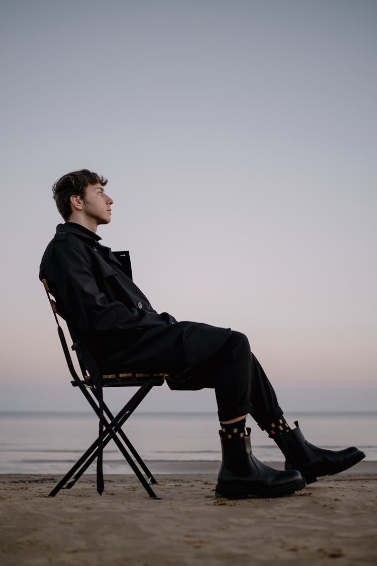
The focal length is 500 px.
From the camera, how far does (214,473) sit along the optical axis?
22.7 feet

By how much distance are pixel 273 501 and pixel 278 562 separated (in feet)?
3.50

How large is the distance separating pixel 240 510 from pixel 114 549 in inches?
32.4

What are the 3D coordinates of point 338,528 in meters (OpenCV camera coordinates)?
(0.61, 1.00, 2.06)

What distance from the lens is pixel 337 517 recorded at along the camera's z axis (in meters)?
2.26

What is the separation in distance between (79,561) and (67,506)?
94 centimetres

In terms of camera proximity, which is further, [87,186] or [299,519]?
[87,186]

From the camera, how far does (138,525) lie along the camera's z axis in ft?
7.02

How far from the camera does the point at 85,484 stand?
189 inches

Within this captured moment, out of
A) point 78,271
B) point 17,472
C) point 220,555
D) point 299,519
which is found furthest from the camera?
point 17,472

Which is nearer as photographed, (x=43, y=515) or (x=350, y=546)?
(x=350, y=546)

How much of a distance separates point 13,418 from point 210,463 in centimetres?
3709

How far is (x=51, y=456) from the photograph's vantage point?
9.35m

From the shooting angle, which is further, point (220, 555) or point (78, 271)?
point (78, 271)

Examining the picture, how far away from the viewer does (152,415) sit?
7512cm

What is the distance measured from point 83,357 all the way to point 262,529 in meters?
1.42

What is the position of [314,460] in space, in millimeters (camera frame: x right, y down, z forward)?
(775, 1084, 3086)

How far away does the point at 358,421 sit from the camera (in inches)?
1323

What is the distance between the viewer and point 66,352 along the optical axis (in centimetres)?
314

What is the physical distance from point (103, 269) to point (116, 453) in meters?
7.41

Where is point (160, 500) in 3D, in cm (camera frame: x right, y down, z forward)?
(-16, 123, 285)

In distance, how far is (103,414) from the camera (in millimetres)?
2842

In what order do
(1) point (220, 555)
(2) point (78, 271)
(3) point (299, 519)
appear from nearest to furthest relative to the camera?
(1) point (220, 555)
(3) point (299, 519)
(2) point (78, 271)
